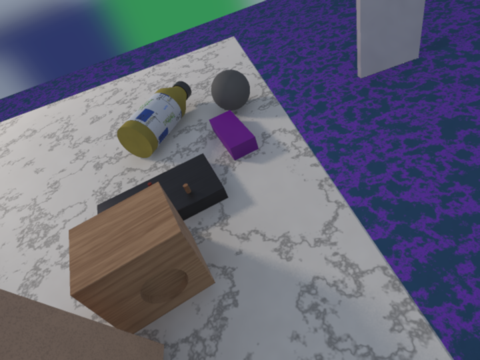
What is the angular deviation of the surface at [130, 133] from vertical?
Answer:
0 deg
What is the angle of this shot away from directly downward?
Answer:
49 deg
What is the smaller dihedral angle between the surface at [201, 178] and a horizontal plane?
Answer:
0 deg
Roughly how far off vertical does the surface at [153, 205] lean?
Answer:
90 deg
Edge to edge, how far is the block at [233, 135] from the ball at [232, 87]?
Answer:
10 millimetres
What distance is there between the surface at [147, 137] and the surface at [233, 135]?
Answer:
114 millimetres
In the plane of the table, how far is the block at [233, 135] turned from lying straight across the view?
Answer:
67 deg
